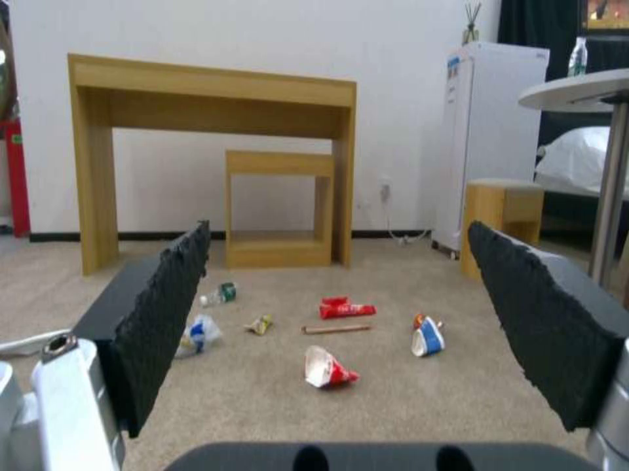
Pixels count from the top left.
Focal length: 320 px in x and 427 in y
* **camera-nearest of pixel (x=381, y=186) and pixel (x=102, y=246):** pixel (x=102, y=246)
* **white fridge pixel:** (x=491, y=131)
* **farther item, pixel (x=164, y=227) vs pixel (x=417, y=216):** pixel (x=417, y=216)
